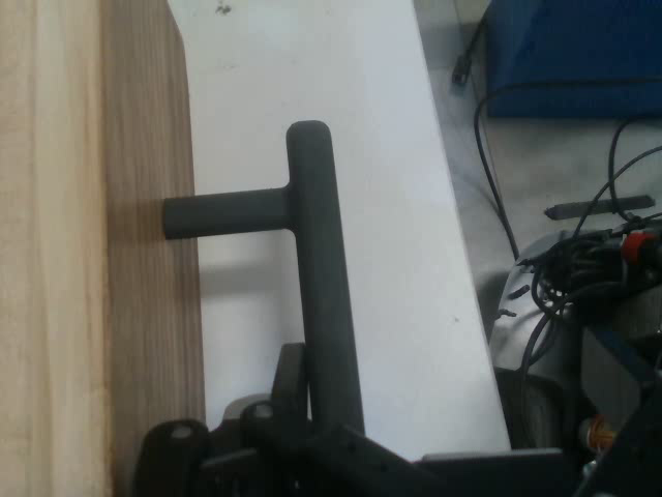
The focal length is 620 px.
Query: Let me know the depth of the point at (205, 158). Measure in millimeters. Answer in a sentence.
Result: The picture puts the point at (205, 158) at a depth of 278 mm.
Query: 100 mm — is the point at (266, 165) closer than that to the camera? (yes/no)
Result: No
Query: depth from camera for the black T-shaped handle at (321, 259)
Measure in millimeters. Answer in a sentence.
Result: The black T-shaped handle at (321, 259) lies at roughly 186 mm from the camera.
Query: Find the real distance, not the image one, between the point at (282, 23) and the point at (205, 158). Measure in millimeters. Answer in a sentence.
Result: The straight-line distance between the point at (282, 23) and the point at (205, 158) is 76 mm.
Query: How far back from the lens is the point at (34, 372) (millimeters)? Answer in a sentence.
Result: Looking through the camera, the point at (34, 372) is about 122 mm away.
Query: depth from camera for the point at (12, 409)
Measure in millimeters. Answer in a sentence.
Result: Measured from the camera, the point at (12, 409) is 121 mm away.
Query: Which has the larger depth value, the point at (460, 117) or the point at (592, 27)? Answer in a sentence.
Result: Between the point at (460, 117) and the point at (592, 27), the more distant from the lens is the point at (460, 117).
